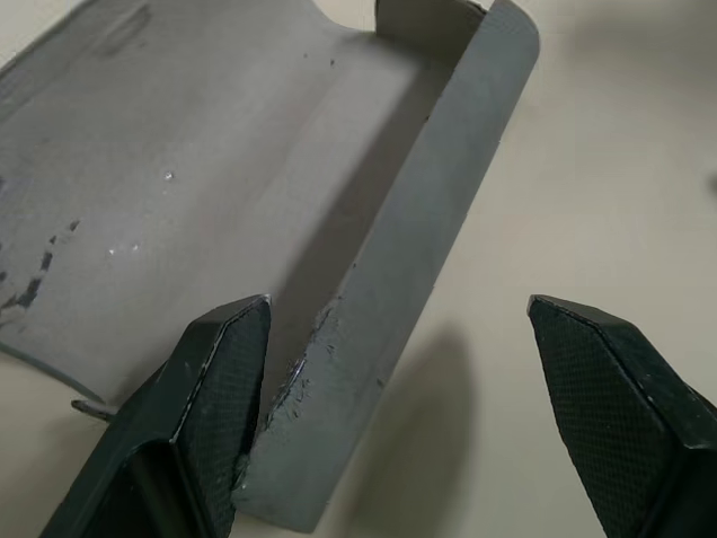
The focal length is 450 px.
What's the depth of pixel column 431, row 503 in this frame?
approx. 3.9 in
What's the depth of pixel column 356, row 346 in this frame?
approx. 3.5 in
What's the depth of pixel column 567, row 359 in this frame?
approx. 3.4 in
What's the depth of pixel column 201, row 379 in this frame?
approx. 2.6 in
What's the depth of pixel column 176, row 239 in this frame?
approx. 5.0 in
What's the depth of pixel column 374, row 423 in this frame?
approx. 4.2 in
